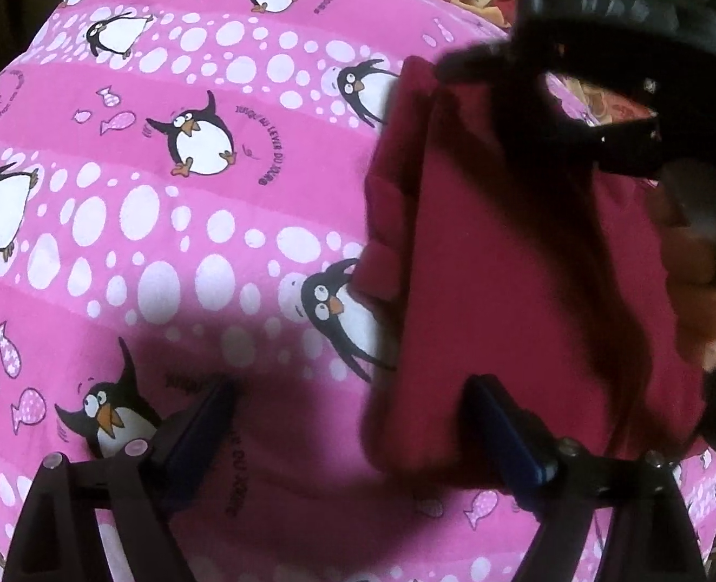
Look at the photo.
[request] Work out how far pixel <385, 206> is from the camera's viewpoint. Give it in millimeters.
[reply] Close to 153 millimeters.
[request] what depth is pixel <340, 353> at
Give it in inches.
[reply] That's 5.0 inches.
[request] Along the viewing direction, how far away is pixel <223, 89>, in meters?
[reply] Close to 0.150 meters.
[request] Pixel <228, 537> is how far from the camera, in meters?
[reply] 0.086 meters or so.
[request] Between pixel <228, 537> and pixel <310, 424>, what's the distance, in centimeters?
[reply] Approximately 5.4 centimeters.
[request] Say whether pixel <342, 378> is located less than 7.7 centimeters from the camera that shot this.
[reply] No
